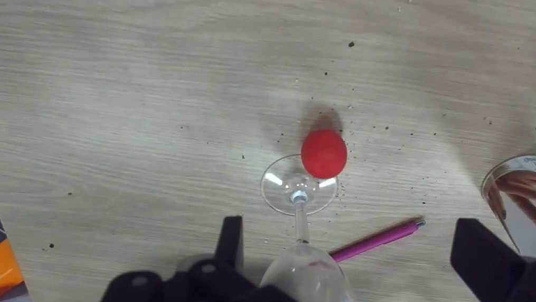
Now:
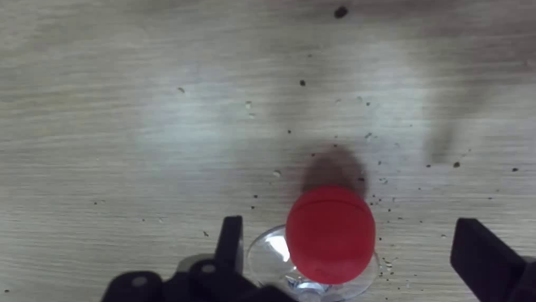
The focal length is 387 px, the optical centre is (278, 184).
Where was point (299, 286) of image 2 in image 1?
[294, 194]
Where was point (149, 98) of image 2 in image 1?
[246, 67]
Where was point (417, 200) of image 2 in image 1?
[365, 146]
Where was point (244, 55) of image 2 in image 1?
[302, 55]
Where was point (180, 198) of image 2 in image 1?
[237, 130]
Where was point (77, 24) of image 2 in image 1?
[226, 24]
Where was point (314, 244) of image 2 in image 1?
[319, 154]
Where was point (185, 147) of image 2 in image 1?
[253, 98]
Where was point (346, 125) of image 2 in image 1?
[340, 98]
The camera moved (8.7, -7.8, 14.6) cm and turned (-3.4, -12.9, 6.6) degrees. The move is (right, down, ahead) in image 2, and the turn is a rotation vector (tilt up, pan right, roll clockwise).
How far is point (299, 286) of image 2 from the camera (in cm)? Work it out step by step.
Same point in image 1: (294, 194)
Lens distortion: small
Corrected for the turn = (294, 194) rotated by (3.4, 12.9, -6.6) degrees = (383, 164)
Shift in y = 164 - 286 = -122 px
Pixels from centre = 164 - 184 = -20 px
Depth = (focal length * move down - pixels from centre * move ahead) / shift = (387 * (-7.8) - (-20) * 14.6) / (-122) = (-3018.6 - (-292)) / (-122) = -2726.6 / (-122) = 22.3 cm
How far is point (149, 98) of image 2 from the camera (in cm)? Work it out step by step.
Same point in image 1: (246, 67)
Lens distortion: small
Corrected for the turn = (246, 67) rotated by (3.4, 12.9, -6.6) degrees = (319, 41)
Shift in x = 319 - 149 = 170 px
Pixels from centre = 319 - 278 = 41 px
Depth = (focal length * move right - pixels from centre * move ahead) / shift = (387 * 8.7 - 41 * 14.6) / 170 = (3366.9 - 598.6) / 170 = 2768.3 / 170 = 16.3 cm
